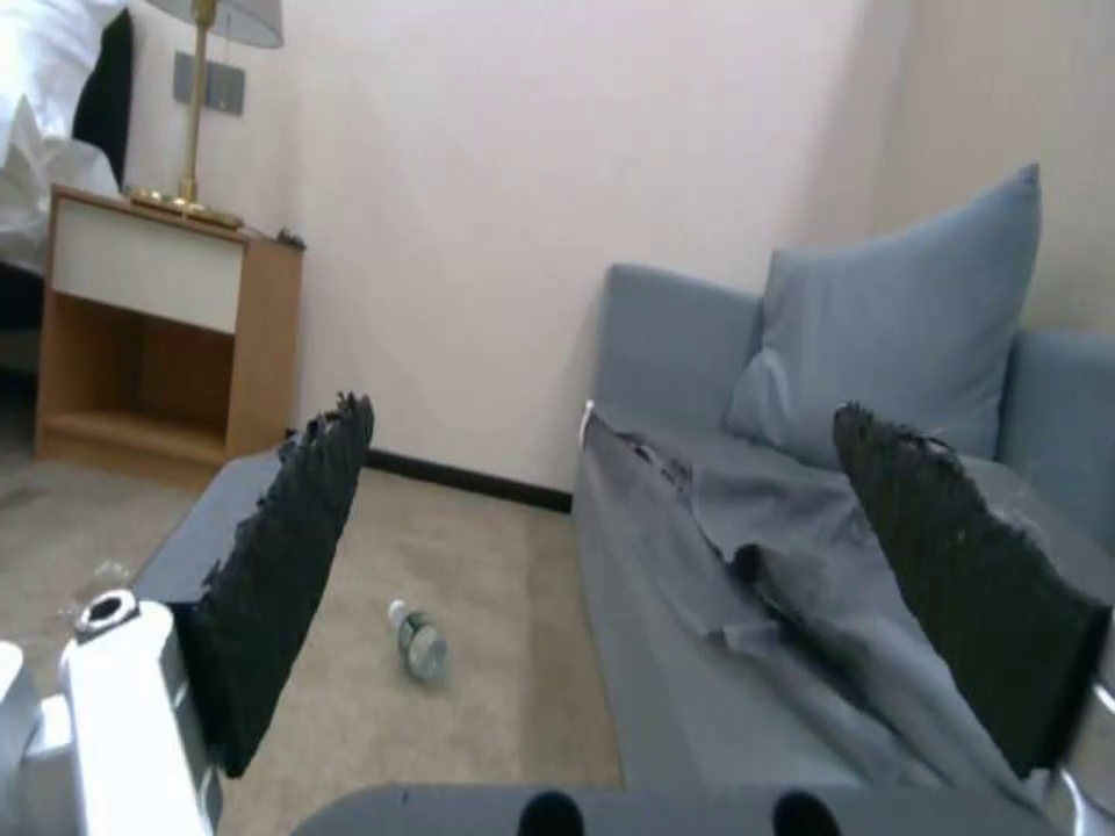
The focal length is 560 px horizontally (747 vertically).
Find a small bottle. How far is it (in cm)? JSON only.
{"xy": [418, 636], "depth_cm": 83.9}
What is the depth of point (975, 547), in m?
0.084
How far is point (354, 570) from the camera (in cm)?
110.4
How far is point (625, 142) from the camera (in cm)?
161.2
